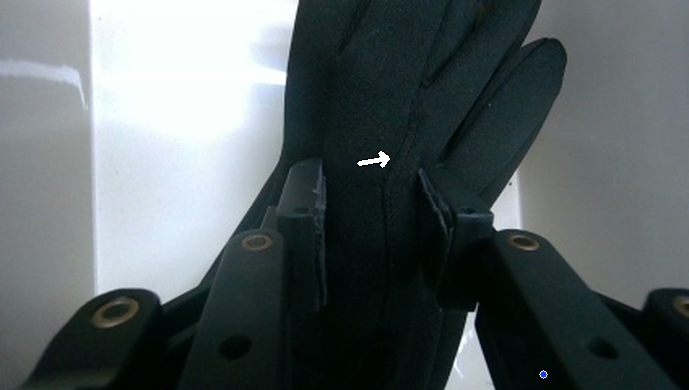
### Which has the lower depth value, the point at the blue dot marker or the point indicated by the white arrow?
The point at the blue dot marker.

